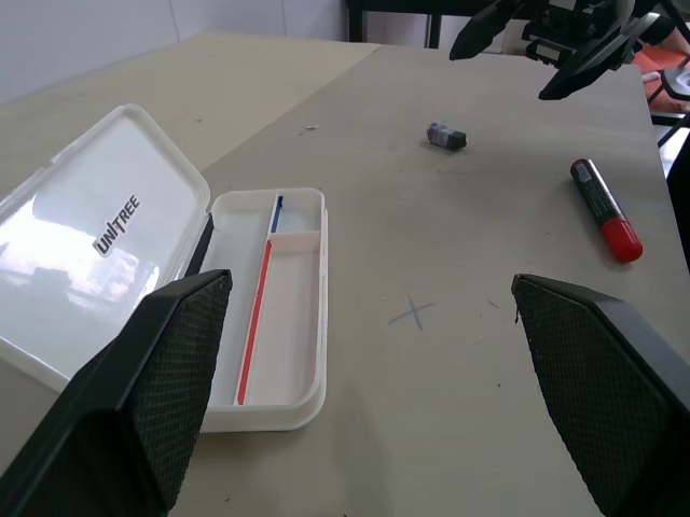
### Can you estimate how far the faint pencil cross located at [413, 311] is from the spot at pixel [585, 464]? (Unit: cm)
They're about 16.1cm apart.

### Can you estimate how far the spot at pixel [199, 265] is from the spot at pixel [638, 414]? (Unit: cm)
They're about 24.5cm apart.

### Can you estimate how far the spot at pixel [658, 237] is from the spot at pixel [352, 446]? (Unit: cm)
They're about 25.8cm apart.

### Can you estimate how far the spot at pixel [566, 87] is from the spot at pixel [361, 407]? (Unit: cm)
They're about 27.0cm apart.

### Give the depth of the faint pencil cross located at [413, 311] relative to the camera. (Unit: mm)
Close to 233mm.

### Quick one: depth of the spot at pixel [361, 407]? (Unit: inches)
7.5in, roughly.

